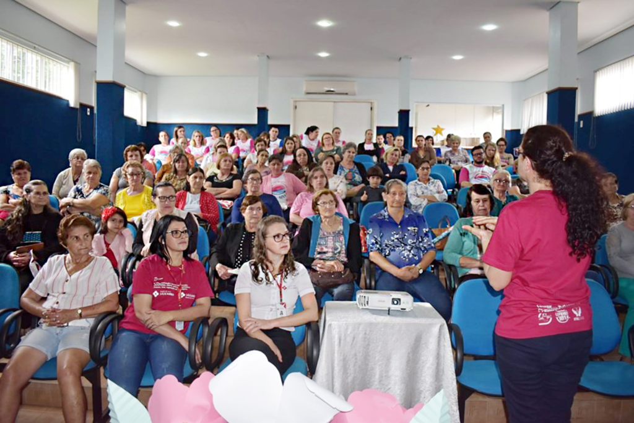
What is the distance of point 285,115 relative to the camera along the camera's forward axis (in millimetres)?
13461

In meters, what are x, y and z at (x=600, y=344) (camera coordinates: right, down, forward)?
(1.42, 0.66, 2.54)

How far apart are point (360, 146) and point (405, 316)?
7.22 meters

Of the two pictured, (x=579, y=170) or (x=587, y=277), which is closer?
(x=579, y=170)

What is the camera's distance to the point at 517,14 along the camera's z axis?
746 centimetres

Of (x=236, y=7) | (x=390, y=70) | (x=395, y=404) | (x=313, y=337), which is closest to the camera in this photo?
(x=395, y=404)

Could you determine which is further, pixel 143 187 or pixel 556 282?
pixel 143 187

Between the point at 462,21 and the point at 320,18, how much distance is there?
2.21 meters

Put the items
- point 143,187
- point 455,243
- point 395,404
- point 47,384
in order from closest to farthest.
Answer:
1. point 395,404
2. point 47,384
3. point 455,243
4. point 143,187

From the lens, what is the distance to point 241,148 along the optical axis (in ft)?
29.8

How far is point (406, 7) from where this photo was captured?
729 cm

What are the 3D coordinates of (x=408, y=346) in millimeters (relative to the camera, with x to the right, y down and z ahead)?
(401, 595, 2234)

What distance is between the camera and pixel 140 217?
3930mm

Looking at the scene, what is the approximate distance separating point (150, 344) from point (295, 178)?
3.43 metres

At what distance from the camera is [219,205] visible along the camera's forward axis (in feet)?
15.7

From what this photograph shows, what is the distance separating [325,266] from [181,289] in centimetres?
103

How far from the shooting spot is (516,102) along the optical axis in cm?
1338

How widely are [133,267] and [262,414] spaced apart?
123 inches

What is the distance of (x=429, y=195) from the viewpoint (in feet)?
19.3

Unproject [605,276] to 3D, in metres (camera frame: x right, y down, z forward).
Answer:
(1.95, 0.44, 3.44)

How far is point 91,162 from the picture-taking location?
4.50 metres

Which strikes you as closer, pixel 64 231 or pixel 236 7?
pixel 64 231

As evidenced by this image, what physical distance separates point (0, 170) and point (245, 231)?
5589 millimetres
